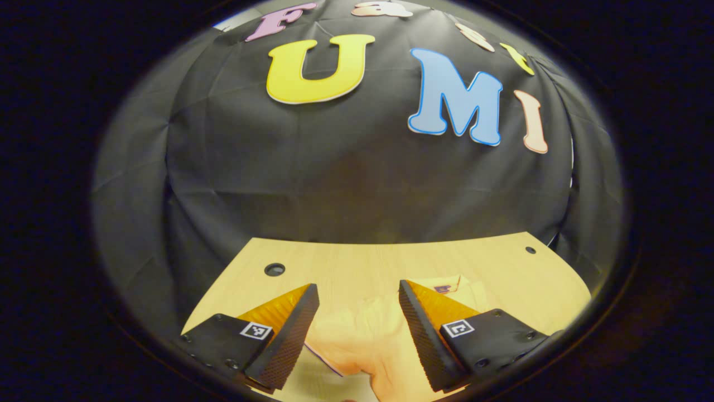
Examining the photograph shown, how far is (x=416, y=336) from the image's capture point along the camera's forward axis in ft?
0.249

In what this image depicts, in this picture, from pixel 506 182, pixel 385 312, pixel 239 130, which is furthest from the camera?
pixel 506 182

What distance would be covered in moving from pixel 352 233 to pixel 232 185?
412mm

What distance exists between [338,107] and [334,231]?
1.301 feet

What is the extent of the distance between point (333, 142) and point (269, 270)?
0.400 m

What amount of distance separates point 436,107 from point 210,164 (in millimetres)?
727

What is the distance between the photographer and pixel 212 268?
0.549m

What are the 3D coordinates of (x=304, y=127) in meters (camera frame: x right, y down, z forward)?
(-0.137, -0.233, 0.411)

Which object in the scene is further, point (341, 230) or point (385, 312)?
point (341, 230)

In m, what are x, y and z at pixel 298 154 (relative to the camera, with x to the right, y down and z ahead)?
(-0.154, -0.153, 0.434)

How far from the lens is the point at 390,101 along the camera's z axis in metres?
0.395

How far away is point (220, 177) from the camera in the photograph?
0.445 meters

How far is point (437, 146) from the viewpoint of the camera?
0.434 metres

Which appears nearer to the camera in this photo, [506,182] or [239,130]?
[239,130]

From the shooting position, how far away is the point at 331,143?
42.7cm

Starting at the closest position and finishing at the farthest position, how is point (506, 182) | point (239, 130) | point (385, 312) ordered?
1. point (385, 312)
2. point (239, 130)
3. point (506, 182)

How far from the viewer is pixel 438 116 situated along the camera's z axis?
40.3 centimetres

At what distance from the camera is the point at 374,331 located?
0.239m

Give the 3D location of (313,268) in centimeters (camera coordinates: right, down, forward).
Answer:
(-10.6, 17.3, 40.4)

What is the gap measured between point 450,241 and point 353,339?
1.509ft

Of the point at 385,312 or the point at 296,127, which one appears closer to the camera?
the point at 385,312

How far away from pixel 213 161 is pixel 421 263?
721 mm

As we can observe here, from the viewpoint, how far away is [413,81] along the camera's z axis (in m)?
0.371
